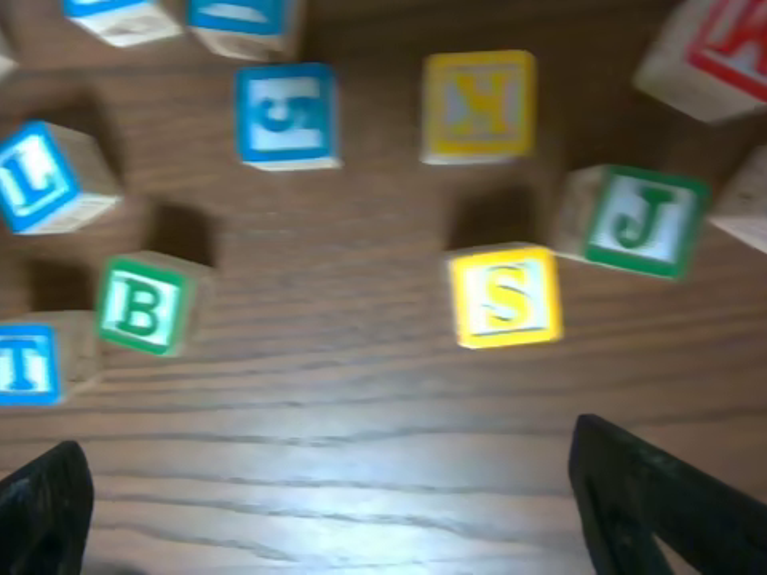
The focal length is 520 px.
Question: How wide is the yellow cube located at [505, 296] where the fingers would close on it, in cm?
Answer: 3.2 centimetres

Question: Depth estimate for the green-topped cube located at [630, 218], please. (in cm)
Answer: 15.5 centimetres

